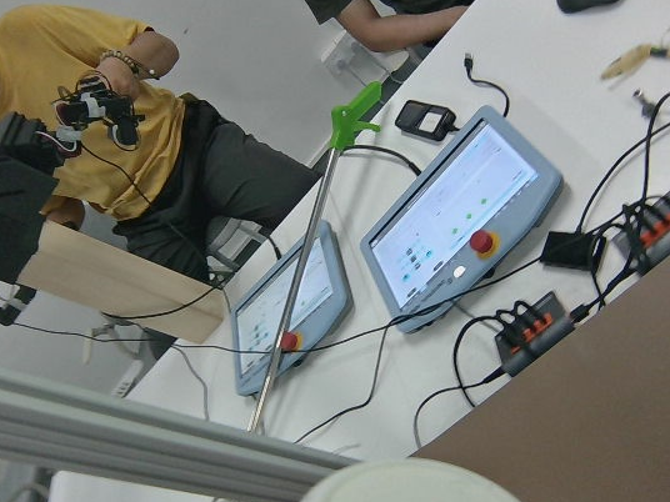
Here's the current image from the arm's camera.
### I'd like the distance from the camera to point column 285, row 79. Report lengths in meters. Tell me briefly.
Somewhere near 2.306 m.

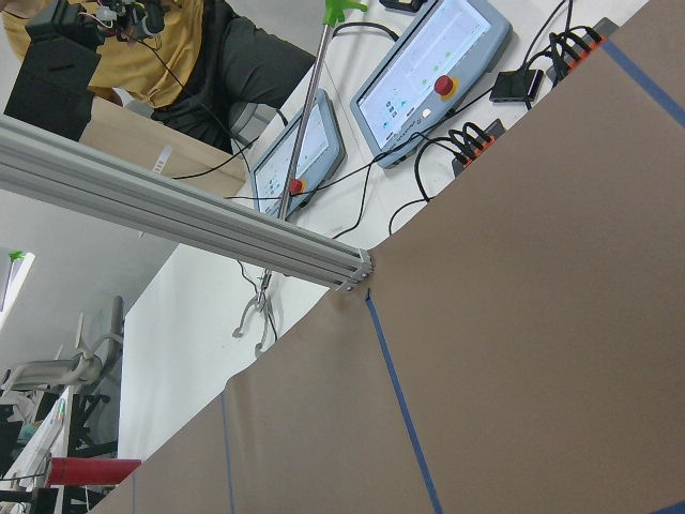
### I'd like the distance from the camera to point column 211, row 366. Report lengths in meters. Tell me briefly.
Somewhere near 1.195 m.

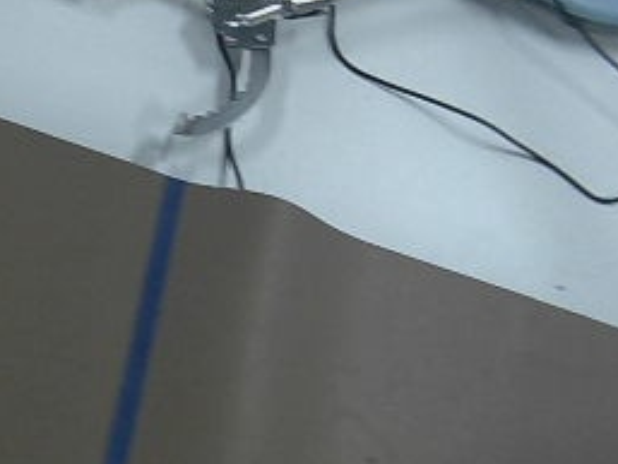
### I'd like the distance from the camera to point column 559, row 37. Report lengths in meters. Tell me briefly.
Somewhere near 0.886 m.

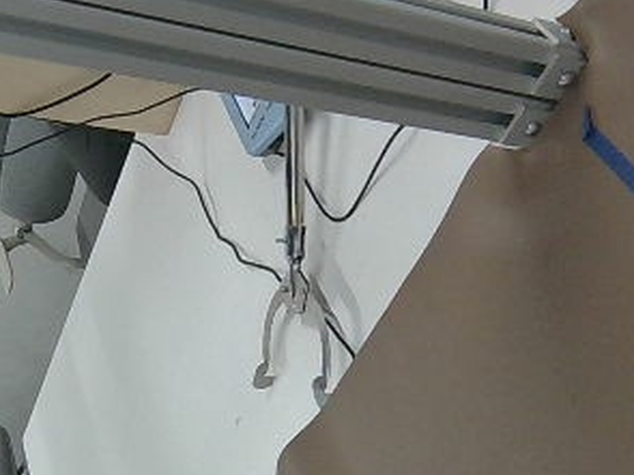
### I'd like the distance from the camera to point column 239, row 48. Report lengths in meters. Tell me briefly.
Somewhere near 0.477 m.

